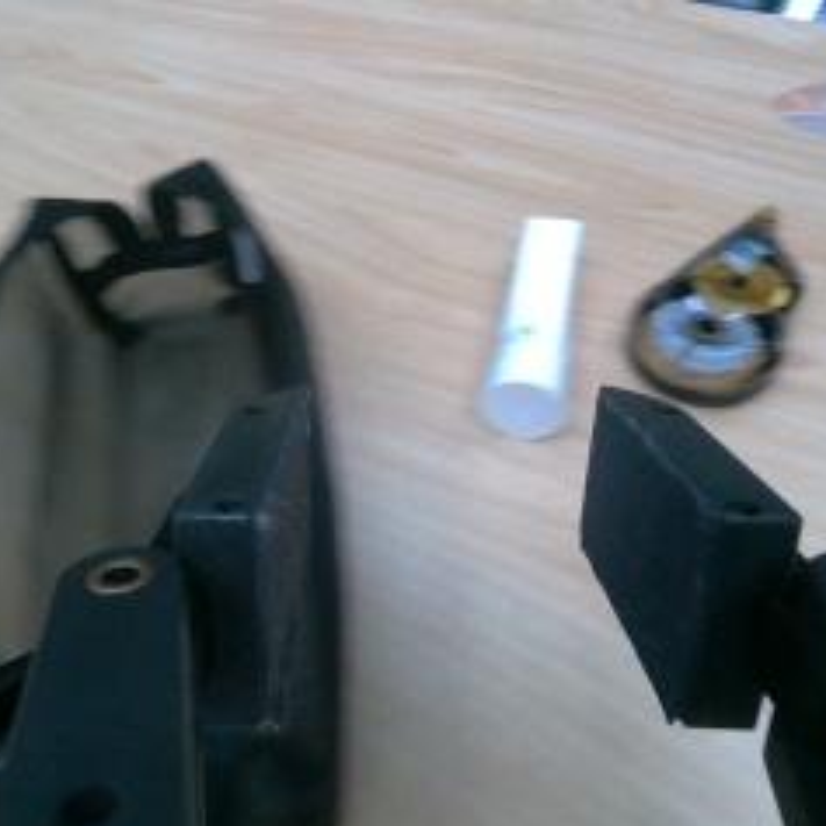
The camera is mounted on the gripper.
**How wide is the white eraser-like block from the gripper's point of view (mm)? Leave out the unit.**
21

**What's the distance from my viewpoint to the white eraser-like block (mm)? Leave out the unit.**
230

